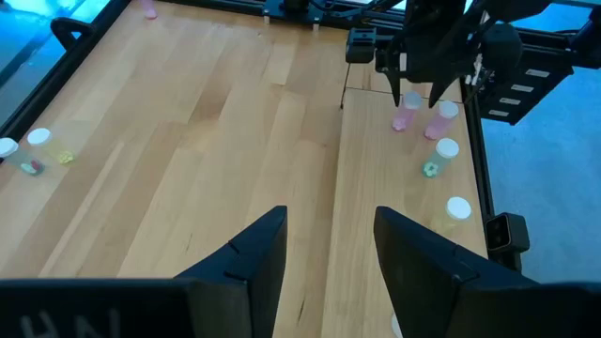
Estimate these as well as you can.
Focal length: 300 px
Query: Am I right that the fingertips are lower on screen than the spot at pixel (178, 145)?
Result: yes
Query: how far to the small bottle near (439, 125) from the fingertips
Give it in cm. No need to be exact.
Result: 38 centimeters
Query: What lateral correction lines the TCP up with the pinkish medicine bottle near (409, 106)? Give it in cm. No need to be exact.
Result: right by 13 centimeters
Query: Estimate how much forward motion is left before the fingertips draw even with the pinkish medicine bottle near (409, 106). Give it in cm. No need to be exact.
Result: 32 centimeters
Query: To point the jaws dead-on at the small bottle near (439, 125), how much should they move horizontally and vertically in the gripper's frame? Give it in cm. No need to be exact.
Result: right by 18 centimeters, down by 3 centimeters
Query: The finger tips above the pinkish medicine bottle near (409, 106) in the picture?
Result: no
